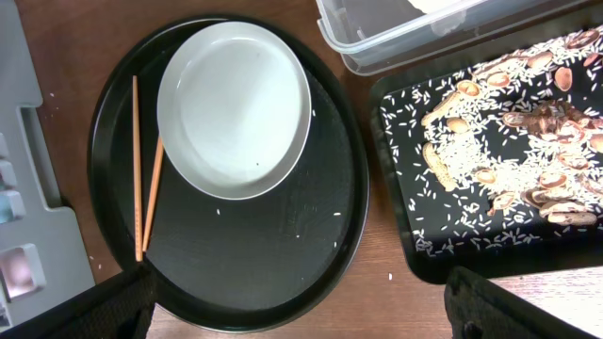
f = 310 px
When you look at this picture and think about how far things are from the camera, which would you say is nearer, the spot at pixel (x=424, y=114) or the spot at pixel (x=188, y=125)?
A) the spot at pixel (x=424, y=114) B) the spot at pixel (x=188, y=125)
A) the spot at pixel (x=424, y=114)

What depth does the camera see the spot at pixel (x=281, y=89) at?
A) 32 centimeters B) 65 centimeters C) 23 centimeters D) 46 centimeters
A) 32 centimeters

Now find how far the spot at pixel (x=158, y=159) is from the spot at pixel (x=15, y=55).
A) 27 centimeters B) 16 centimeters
A) 27 centimeters

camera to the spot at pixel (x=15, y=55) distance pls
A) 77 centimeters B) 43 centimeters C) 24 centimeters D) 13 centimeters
B) 43 centimeters

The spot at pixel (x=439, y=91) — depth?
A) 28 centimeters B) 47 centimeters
A) 28 centimeters

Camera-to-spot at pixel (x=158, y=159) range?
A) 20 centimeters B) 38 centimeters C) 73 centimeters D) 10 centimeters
B) 38 centimeters

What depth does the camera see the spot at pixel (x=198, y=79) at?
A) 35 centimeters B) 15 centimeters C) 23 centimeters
A) 35 centimeters

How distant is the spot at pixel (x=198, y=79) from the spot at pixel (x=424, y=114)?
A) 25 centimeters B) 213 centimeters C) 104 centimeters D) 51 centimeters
A) 25 centimeters

